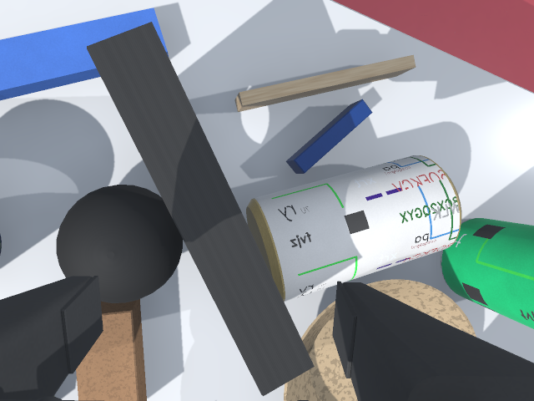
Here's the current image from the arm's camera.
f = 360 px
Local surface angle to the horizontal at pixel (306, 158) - 0 degrees
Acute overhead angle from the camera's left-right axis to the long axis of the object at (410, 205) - 14 degrees
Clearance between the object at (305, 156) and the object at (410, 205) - 0.3 inches
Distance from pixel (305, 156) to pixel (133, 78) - 5.3 inches
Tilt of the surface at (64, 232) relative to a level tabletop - 54 degrees
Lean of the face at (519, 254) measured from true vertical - 0 degrees
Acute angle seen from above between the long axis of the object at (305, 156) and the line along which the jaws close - 42 degrees
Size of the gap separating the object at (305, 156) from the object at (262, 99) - 0.5 inches
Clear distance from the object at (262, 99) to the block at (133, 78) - 1.4 inches
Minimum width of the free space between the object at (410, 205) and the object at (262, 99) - 2.3 inches
